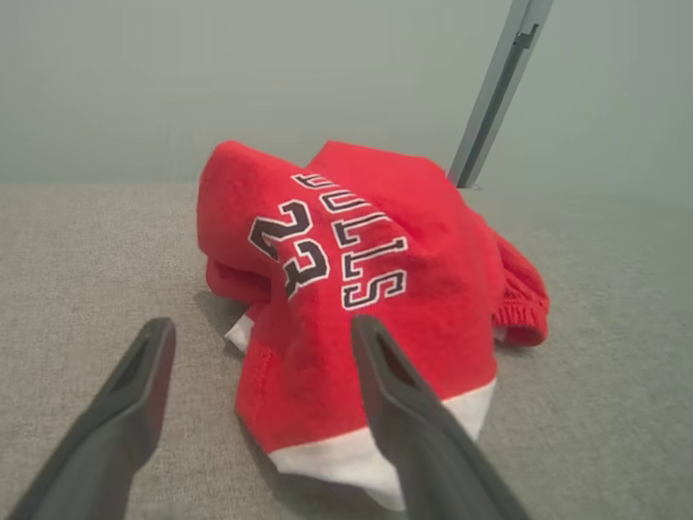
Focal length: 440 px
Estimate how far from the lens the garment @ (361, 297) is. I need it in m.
0.156 meters
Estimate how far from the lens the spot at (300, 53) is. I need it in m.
0.634 meters
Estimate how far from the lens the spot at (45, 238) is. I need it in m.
0.258 meters
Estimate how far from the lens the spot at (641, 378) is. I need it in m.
0.272 meters
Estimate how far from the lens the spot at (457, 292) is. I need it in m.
0.164 meters
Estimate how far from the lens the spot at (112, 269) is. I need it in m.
0.241 meters
